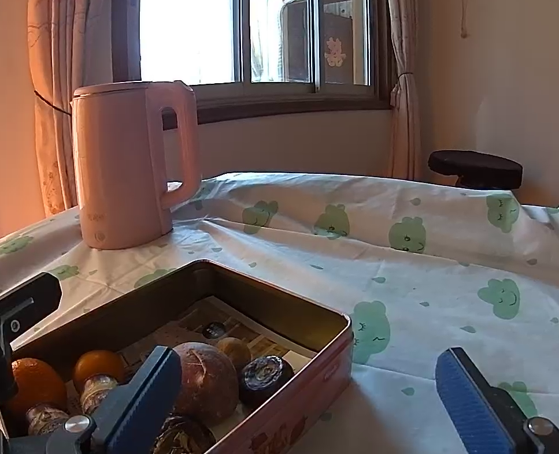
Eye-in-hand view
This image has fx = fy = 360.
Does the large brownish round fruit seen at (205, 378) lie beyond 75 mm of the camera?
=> yes
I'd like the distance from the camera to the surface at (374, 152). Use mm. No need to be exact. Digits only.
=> 2207
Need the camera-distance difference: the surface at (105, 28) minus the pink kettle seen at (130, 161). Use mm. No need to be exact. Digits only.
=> 491
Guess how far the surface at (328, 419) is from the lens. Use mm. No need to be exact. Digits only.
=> 184
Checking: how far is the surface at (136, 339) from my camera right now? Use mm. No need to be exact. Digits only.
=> 256
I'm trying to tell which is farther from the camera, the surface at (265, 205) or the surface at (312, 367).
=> surface at (265, 205)
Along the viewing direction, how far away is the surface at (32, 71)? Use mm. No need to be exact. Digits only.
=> 770
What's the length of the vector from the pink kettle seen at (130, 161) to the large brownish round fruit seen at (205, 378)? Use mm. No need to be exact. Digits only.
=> 336
